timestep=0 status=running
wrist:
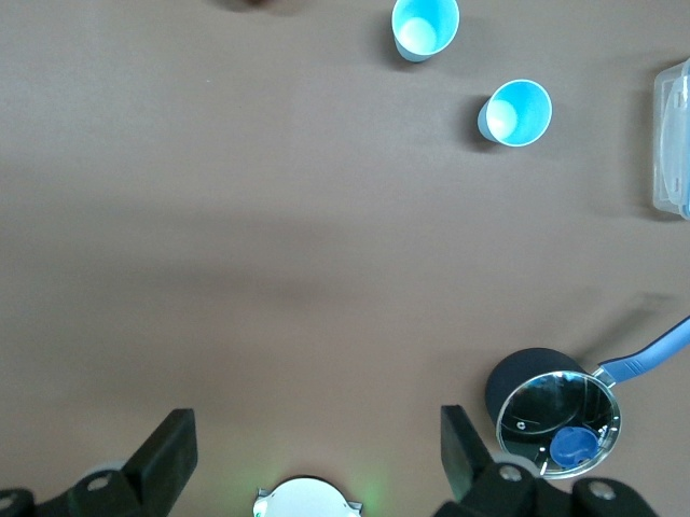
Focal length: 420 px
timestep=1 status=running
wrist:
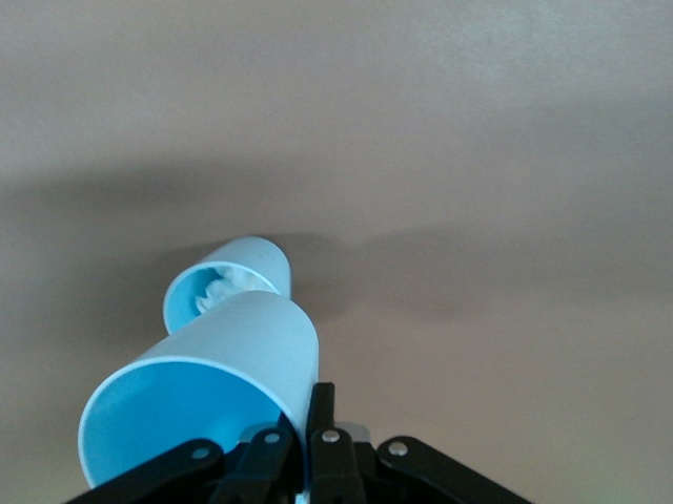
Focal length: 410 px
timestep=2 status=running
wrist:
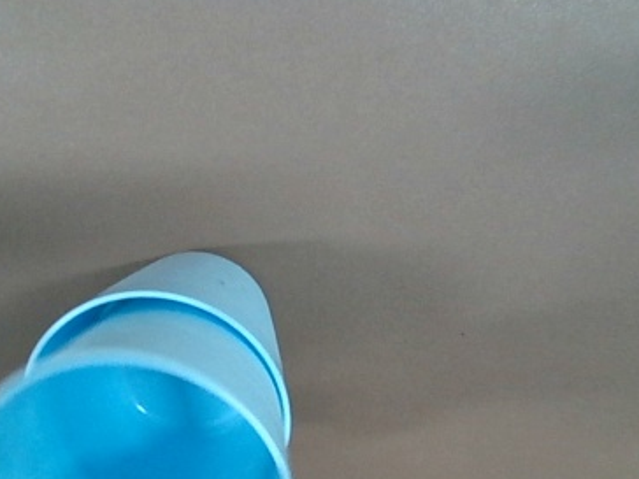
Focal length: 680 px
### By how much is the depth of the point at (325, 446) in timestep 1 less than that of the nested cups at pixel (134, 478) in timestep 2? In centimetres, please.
9.9 cm

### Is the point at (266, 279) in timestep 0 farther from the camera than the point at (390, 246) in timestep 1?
Yep

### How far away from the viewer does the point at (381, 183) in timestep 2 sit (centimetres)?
Approximately 25.6 cm

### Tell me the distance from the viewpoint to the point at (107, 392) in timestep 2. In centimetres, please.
Approximately 23.3 cm

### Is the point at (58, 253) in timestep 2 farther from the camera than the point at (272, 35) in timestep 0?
Nope

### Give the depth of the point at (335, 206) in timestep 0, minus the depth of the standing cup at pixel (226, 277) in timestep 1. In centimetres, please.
35.3 cm

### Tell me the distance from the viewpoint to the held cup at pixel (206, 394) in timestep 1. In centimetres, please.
Approximately 18.8 cm

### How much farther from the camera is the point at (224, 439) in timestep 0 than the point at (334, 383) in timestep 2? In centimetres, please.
43.9 cm

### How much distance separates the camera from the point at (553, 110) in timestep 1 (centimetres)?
Approximately 27.8 cm

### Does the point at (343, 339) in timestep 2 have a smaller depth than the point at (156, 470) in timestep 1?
Nope

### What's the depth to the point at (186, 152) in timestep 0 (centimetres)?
Approximately 60.9 cm

